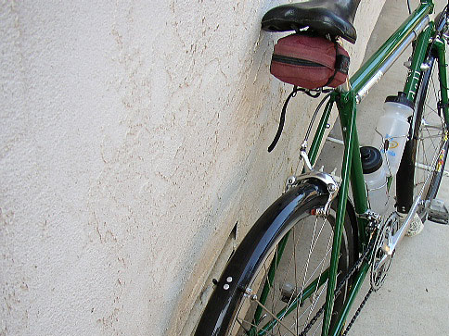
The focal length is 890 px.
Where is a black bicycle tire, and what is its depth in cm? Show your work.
Location: (422, 105)
Edge pixels: (422, 219), (448, 18)
Apparent size = √((448 - 422)² + (219 - 18)²) = 203 px
Real size ≈ 48.1 cm
Distance = focal length · real size / apparent size = 890 · 48.1 / 203 = 210.9 cm
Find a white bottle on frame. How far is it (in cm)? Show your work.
Location: (393, 130)
Edge pixels: (394, 183), (398, 93)
Apparent size = √((398 - 394)² + (183 - 93)²) = 90 px
Real size ≈ 20.5 cm
Distance = focal length · real size / apparent size = 890 · 20.5 / 90 = 202.7 cm
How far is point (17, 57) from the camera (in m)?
1.106
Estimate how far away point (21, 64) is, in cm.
111.2
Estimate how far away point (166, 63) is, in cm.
135.2
